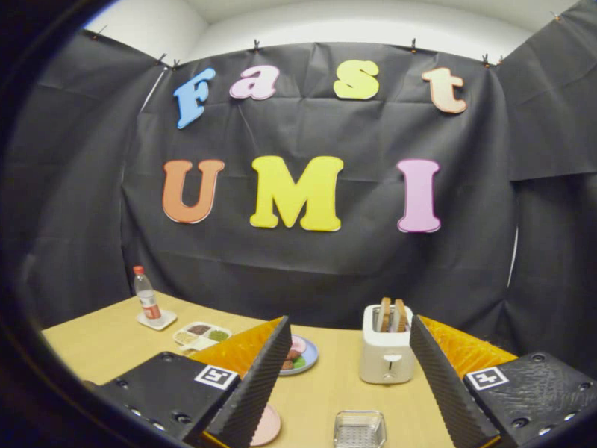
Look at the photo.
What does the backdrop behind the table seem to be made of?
It seems to be made of fabric.
Is it the case that point 393,387 is closer to the camera than point 520,183?
yes
Looking at this photo, is point 430,135 or the wooden table located at 326,388 farther from where the picture was taken?
point 430,135
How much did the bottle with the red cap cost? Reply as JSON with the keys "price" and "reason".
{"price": null, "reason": "I can't tell what the bottle cost from the photo."}
Can you estimate how far the divided seasoning tray located at 201,333 is from the white toaster located at 386,355? Answer in centimeters. Leave out the unit.
52.7
nearer the camera? the white toaster located at 386,355 or point 424,219
white toaster located at 386,355
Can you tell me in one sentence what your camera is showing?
I see my gripper's two fingers over a table set with a bottle, a toaster, plates and other food items, in front of a dark curtain with colourful letters on it.
